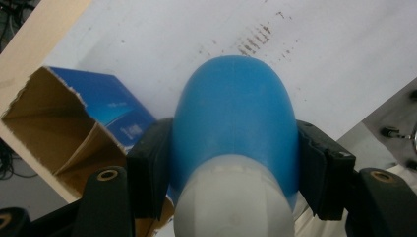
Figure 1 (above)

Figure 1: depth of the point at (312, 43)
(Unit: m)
0.375

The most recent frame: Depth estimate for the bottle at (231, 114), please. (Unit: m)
0.080

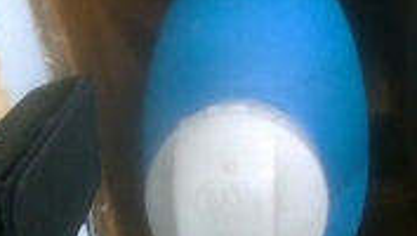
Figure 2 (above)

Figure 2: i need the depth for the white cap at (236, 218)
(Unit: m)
0.083

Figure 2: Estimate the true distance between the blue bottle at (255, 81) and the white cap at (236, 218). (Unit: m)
0.032

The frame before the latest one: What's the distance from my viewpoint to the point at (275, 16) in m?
0.373

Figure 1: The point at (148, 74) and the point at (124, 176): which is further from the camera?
point at (148, 74)

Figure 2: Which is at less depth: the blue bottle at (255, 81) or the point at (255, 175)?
point at (255, 175)

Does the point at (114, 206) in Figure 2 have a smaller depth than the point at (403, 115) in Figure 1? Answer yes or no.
Yes

